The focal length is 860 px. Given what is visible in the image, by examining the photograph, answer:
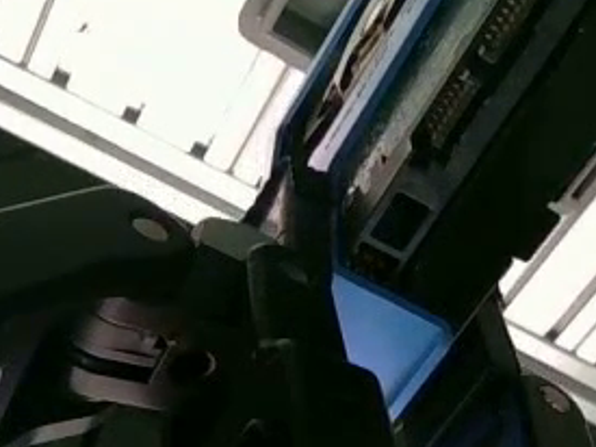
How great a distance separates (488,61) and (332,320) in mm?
42

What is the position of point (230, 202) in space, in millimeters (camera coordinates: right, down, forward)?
(-37, -11, 486)

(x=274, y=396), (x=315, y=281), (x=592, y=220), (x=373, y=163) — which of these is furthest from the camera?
(x=592, y=220)

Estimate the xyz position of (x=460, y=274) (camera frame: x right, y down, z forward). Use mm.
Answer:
(24, 8, 126)

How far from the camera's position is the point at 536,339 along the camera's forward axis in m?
0.52

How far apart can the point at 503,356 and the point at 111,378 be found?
59mm

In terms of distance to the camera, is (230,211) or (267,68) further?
(230,211)

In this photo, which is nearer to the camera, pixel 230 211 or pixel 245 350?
pixel 245 350

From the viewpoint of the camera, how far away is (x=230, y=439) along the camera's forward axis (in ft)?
0.31

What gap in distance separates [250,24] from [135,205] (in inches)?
13.35

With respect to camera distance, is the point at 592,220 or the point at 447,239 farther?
the point at 592,220

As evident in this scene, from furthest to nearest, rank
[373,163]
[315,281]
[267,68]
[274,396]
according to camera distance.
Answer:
1. [267,68]
2. [373,163]
3. [315,281]
4. [274,396]

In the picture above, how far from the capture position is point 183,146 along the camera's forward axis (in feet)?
1.55

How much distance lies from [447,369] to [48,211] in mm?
67

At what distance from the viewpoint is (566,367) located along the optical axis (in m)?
0.53

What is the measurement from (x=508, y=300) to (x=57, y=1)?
298 mm

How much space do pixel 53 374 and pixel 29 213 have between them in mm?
19

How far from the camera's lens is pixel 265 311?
0.10 m

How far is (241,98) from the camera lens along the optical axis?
0.46m

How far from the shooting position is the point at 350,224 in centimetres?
13.3

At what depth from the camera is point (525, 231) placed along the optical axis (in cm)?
12.4

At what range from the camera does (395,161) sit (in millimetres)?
128

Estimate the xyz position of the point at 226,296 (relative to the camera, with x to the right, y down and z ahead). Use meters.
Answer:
(-0.009, 0.010, 0.114)
